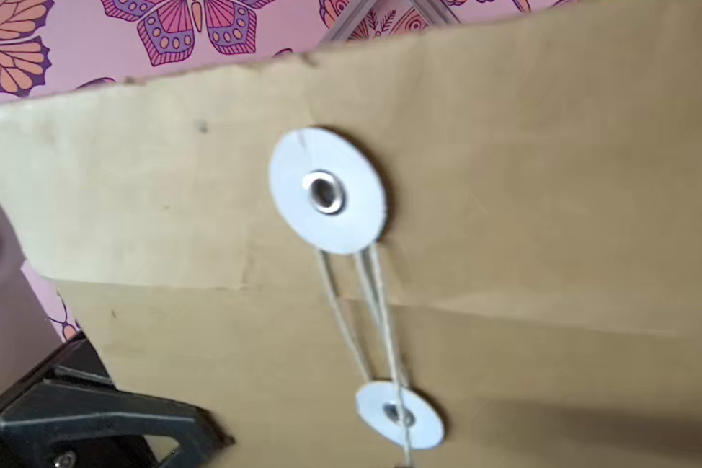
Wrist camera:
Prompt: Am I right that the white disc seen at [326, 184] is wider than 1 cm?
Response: yes

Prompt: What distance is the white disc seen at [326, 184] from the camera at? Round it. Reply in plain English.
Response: In this image, the depth of the white disc seen at [326, 184] is roughly 9 cm.

